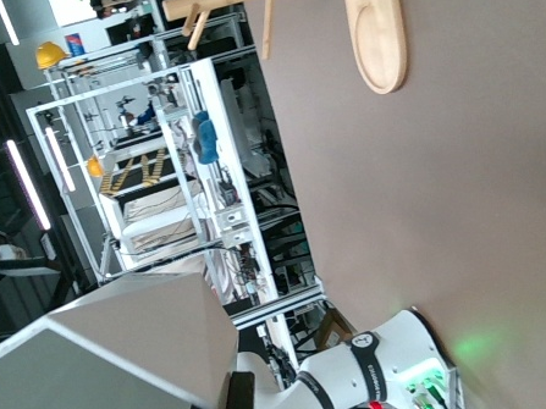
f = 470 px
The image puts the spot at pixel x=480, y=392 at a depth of 79.5 cm.
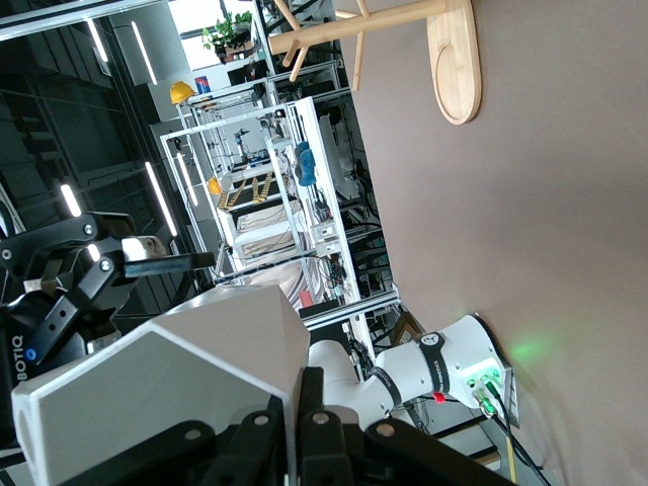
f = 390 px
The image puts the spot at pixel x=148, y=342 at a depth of 16.6 cm.
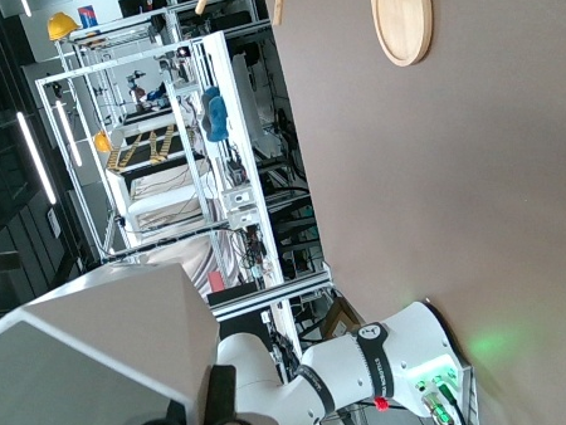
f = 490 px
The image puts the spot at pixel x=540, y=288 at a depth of 60.3 cm.
